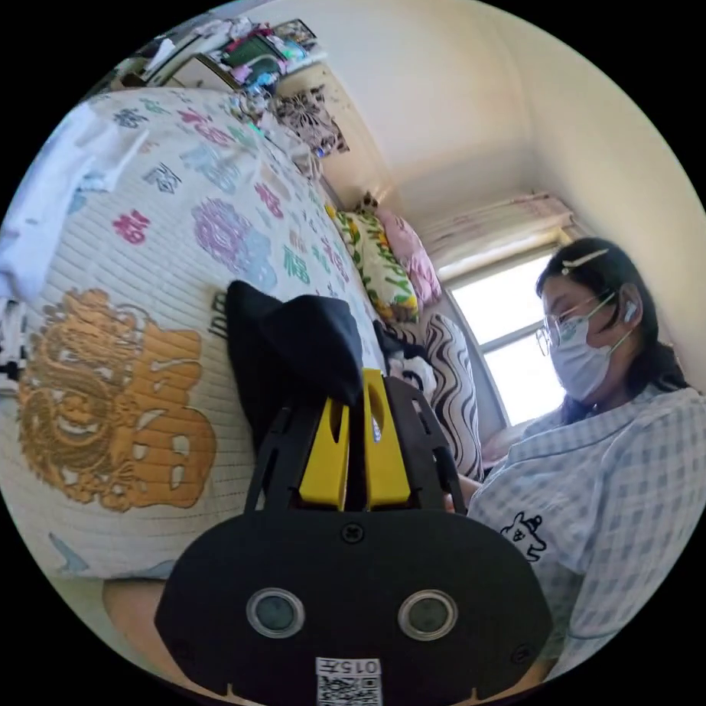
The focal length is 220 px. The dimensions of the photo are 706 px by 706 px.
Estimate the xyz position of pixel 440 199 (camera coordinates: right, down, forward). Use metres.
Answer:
(1.099, -1.975, 2.206)

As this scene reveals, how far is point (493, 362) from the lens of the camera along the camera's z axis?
67.11 inches

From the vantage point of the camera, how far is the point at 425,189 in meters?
2.08

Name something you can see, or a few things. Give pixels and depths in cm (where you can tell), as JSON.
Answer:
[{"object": "black t-shirt", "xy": [294, 349]}, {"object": "window", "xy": [515, 357]}, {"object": "white quilted bedspread", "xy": [141, 242]}, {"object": "striped cushion", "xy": [450, 372], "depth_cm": 111.5}]

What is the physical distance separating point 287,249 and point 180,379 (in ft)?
1.52

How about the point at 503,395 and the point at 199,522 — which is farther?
the point at 503,395

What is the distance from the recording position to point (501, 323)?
1.82 m

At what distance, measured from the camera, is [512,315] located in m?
1.79

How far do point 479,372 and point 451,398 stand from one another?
0.76 metres

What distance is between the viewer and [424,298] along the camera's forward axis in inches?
67.65

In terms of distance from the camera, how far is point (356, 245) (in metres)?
1.49

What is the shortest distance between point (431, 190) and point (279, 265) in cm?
267.3

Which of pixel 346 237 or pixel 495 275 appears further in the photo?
pixel 495 275

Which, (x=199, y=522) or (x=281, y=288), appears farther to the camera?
(x=281, y=288)

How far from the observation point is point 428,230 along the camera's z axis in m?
2.22

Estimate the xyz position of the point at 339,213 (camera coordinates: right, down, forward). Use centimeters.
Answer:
(-11.6, -112.6, 153.8)

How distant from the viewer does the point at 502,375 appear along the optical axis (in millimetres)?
1622

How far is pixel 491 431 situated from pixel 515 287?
162.2cm
